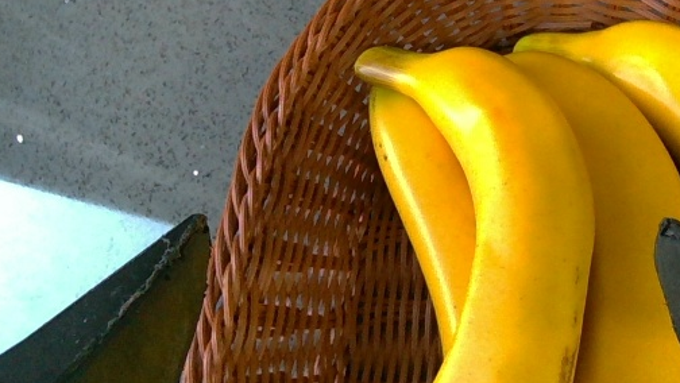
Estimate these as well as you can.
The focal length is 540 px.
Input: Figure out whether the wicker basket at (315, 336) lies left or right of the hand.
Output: left
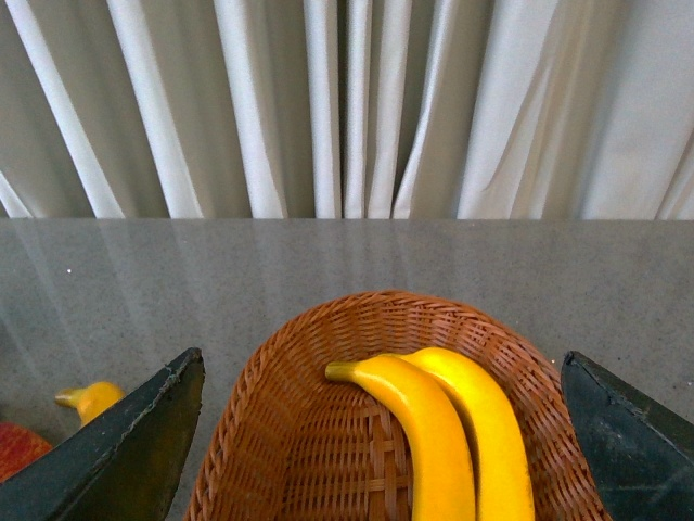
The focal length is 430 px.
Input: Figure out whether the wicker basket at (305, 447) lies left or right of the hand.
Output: left
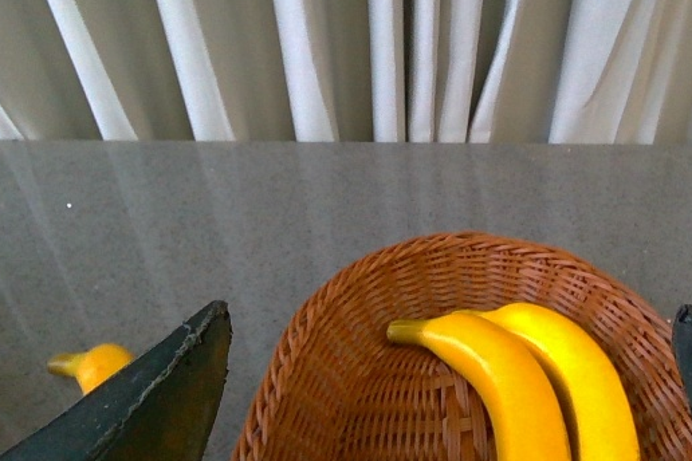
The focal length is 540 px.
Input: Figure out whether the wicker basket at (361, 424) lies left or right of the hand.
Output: left
